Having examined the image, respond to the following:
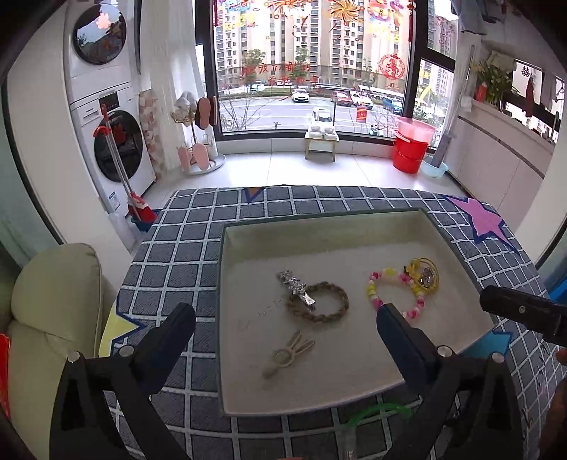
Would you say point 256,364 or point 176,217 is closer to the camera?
point 256,364

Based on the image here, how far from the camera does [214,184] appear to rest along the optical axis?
1.463 m

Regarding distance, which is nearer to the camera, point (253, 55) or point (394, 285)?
point (394, 285)

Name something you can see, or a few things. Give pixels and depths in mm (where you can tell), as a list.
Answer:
- beige rabbit-shaped hair clip (289, 354): 176 mm
- cream tray (319, 237): 276 mm
- silver hair clip (295, 291): 216 mm
- braided rope bracelet (319, 303)

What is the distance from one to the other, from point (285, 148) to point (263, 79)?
0.667 meters

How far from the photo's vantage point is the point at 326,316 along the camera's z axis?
0.201 meters

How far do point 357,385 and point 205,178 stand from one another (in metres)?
1.637

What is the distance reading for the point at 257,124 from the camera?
5.708 feet

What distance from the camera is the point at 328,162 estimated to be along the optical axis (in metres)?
1.687

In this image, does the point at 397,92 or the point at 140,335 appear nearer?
the point at 140,335

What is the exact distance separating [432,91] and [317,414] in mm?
2356

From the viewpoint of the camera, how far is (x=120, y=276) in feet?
2.711

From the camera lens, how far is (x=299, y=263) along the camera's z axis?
0.833ft

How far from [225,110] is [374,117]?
133.7 centimetres

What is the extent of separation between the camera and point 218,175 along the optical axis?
1550 millimetres

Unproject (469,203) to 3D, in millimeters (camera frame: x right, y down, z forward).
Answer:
(423, -89, 367)

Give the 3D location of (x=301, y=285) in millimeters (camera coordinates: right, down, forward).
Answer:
(17, 45, 223)

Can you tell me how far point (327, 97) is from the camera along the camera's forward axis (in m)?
1.557
